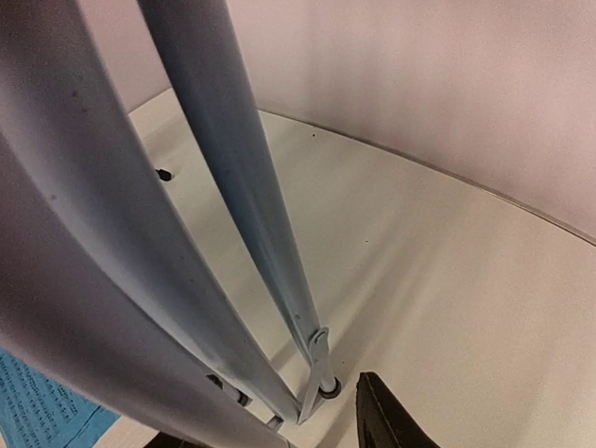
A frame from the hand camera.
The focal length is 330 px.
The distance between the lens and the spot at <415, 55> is 34.9cm.
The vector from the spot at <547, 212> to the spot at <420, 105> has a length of 23.0cm.
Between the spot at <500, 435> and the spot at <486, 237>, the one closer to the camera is the spot at <500, 435>.
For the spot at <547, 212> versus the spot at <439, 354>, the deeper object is the spot at <547, 212>.
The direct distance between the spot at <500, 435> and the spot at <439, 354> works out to 9.8cm.
